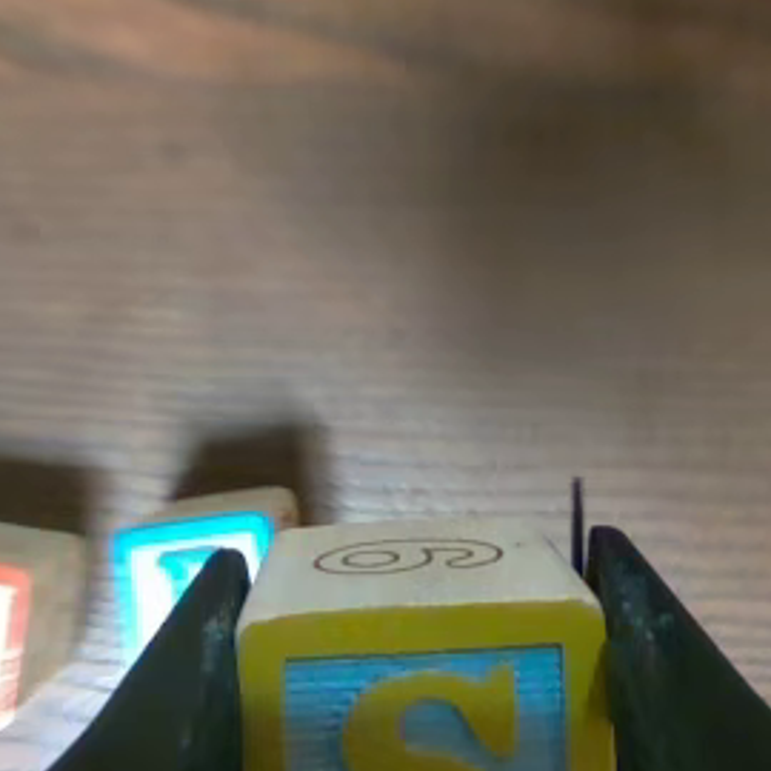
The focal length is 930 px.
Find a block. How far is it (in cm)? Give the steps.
Position in the image: (421, 623)
Edge pixels: (241, 663), (601, 663)
Apparent size = 601 - 241 = 360 px
Real size: about 2.9 cm
Depth = focal length * real size / apparent size = 930 * 2.9 / 360 = 7.5 cm
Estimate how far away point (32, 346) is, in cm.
20.4
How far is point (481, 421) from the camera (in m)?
0.198
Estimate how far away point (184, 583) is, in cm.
16.9
